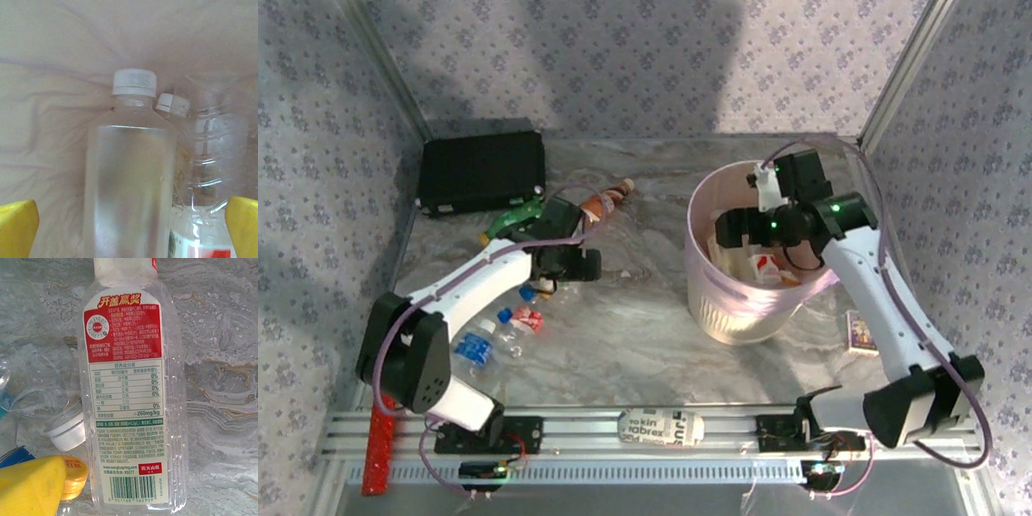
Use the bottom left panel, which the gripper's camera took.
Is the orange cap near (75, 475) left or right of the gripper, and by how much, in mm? About 59 millimeters to the left.
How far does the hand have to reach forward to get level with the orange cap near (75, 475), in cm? Close to 3.2 centimeters.
